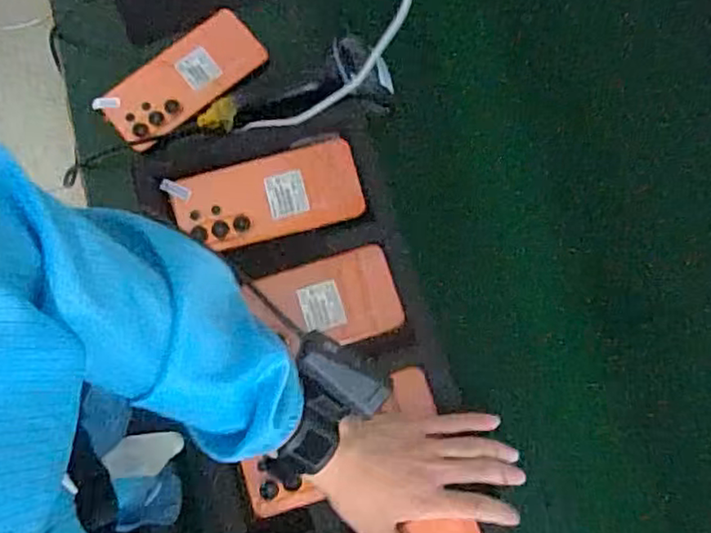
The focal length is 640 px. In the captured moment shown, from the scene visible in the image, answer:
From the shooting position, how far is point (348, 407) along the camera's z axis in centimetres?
45.0

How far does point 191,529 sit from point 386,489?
0.164 metres

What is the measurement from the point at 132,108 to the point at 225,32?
12.1 centimetres

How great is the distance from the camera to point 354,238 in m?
0.568

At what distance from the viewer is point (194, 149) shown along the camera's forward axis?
1.998 feet

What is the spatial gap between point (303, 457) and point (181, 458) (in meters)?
0.145

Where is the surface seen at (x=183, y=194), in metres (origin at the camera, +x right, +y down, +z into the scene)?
(-0.156, -0.066, 0.576)

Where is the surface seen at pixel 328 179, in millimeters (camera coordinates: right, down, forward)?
(-25, -79, 578)

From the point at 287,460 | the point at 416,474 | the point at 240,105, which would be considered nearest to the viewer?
the point at 287,460

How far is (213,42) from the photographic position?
645 millimetres

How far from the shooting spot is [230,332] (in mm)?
379

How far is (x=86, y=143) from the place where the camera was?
0.640m

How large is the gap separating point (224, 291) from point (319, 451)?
13.3cm

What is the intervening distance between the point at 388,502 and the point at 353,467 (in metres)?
0.038

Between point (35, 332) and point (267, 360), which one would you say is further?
point (267, 360)

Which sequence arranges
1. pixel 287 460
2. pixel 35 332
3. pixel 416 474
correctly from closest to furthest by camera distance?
pixel 35 332 < pixel 287 460 < pixel 416 474

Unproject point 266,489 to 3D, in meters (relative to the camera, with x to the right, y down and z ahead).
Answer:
(-0.073, 0.182, 0.520)

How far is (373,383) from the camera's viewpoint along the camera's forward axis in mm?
443

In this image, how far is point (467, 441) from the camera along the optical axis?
50.1 cm

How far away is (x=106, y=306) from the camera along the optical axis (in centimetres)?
31.5

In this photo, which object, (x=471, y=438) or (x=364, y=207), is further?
(x=364, y=207)

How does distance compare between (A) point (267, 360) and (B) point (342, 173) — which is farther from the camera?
(B) point (342, 173)

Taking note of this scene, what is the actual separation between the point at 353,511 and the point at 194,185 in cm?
31.3
